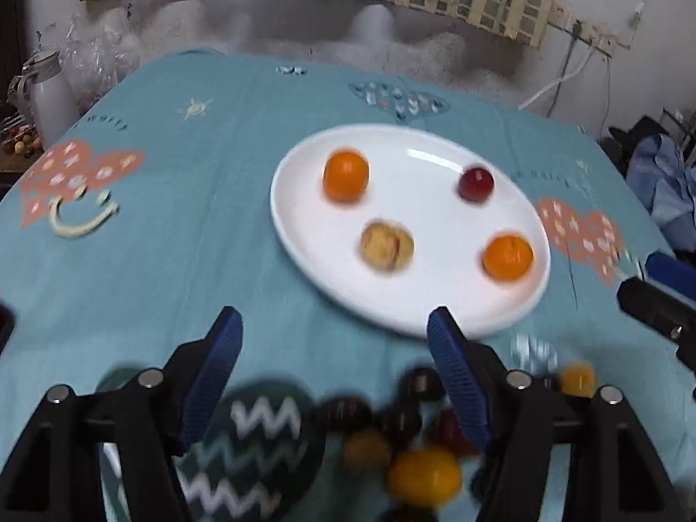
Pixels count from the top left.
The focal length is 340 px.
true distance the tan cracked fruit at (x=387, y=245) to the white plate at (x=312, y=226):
7.2 cm.
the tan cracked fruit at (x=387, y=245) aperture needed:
4.1 cm.
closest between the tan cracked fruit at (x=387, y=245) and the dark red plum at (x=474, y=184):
The tan cracked fruit.
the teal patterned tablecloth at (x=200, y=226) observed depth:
27.1 cm.
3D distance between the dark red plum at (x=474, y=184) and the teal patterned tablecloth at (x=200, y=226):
26.4 cm.
